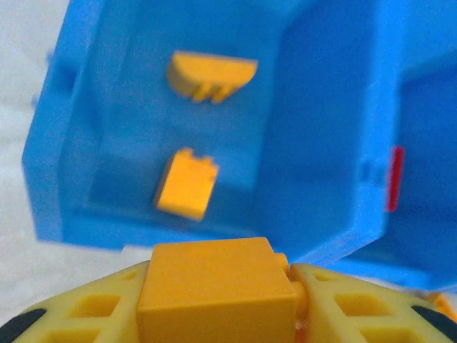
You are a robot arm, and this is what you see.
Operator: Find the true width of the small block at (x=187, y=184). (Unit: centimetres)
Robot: My estimate is 3.2 centimetres.
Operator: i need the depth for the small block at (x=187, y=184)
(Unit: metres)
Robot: Maybe 0.187 metres.
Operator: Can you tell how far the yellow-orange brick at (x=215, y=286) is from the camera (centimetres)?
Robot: 7.3 centimetres or so.
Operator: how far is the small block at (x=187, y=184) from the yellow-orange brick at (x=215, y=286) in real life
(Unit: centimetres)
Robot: 11.9 centimetres or so.
